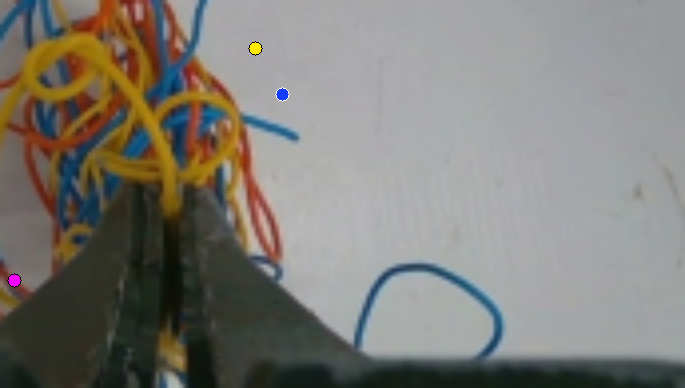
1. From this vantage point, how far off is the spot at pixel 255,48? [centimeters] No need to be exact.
25 cm.
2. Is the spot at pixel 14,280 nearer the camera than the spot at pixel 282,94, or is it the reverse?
The spot at pixel 14,280.
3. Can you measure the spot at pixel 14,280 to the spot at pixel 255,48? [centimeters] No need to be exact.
10 cm.
